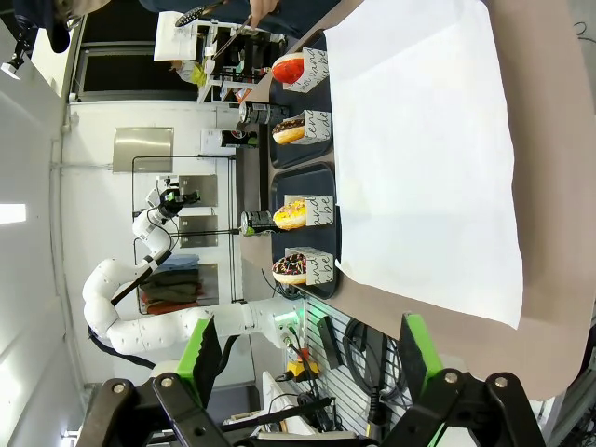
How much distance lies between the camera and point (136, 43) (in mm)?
3523

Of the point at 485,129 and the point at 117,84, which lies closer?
the point at 485,129

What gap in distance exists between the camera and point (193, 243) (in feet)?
13.828

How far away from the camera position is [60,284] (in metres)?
3.340

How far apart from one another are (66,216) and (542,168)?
448.0 cm

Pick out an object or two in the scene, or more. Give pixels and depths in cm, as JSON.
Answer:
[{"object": "white paper", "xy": [425, 158], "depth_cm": 37.2}]

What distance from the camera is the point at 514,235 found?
26.8 cm

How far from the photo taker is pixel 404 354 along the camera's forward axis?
117 mm

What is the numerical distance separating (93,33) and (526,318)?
4.916m

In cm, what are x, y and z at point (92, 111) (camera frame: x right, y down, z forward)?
(-258.4, -149.1, 349.8)

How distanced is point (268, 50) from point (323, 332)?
2.251m

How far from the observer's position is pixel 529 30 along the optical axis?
0.235 metres

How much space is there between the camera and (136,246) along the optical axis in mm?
3872

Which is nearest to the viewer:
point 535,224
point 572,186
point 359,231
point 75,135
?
point 572,186

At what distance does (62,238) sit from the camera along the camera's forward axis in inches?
137.18

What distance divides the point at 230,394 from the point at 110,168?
340.1 centimetres

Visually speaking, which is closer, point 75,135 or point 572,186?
point 572,186

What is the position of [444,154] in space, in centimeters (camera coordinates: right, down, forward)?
(16.2, -8.5, 34.5)
